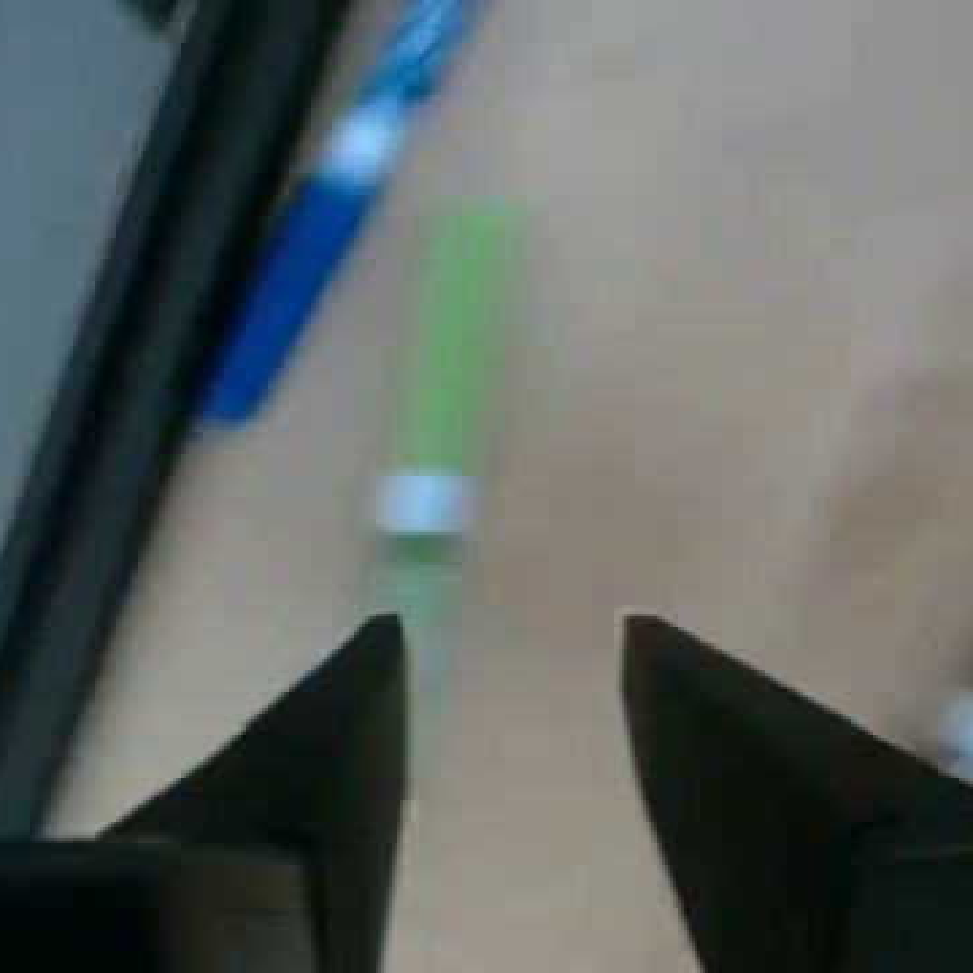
need to line up on the blue marker at (325, 231), how much each way
Report lengths in cm. A rough figure will do. Digits only. Positive means left and down. -> [+3, -5]
What depth does the camera see the green marker at (433, 406) at, in cm? A rough figure will do. Digits only. -> 15
Gripper needs to face the green marker at (433, 406). What's the shift across and up/down, in cm? A rough figure will do. Digits only. Positive means left and down. -> [+1, -2]
Give the along-axis distance from the fingertip plane to the blue marker at (325, 231). Report lengths in cm. A rough figure will do. Digits only. -> 6
